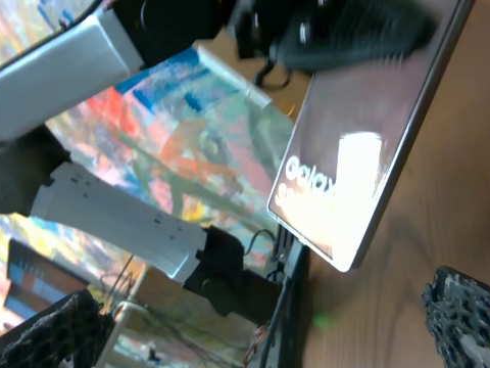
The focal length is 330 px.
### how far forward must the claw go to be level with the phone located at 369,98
approximately 8.8 centimetres

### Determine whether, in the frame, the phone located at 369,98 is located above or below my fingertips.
above

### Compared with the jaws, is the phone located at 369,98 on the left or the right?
right

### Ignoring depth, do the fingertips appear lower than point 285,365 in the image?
no

